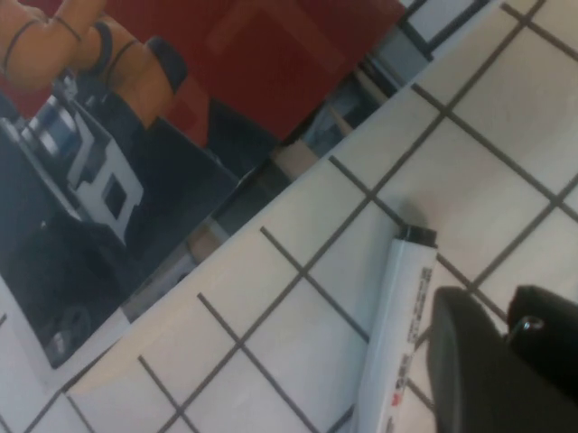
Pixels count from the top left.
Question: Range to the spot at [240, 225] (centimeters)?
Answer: 19.0cm

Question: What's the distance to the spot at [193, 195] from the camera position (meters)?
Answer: 0.197m

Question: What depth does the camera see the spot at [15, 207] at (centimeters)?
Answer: 22.8cm

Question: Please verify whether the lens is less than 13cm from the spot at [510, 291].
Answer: no

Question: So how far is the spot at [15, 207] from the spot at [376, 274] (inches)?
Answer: 5.9in

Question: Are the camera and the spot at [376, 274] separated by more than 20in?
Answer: no

